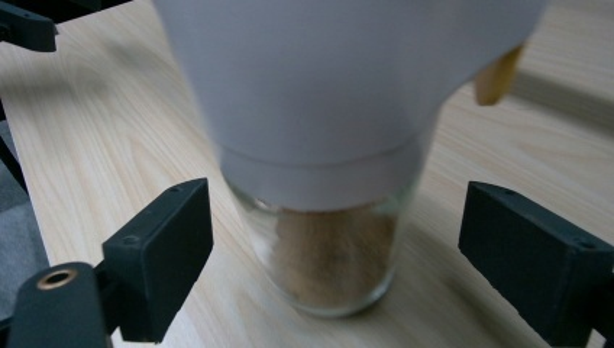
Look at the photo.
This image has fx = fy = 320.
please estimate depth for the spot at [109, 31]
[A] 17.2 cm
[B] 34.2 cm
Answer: [B] 34.2 cm
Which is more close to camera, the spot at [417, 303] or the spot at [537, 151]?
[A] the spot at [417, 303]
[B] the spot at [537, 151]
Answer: [A] the spot at [417, 303]
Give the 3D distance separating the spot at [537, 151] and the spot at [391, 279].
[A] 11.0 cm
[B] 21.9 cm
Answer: [A] 11.0 cm
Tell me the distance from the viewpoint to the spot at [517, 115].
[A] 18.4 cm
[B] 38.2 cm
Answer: [A] 18.4 cm
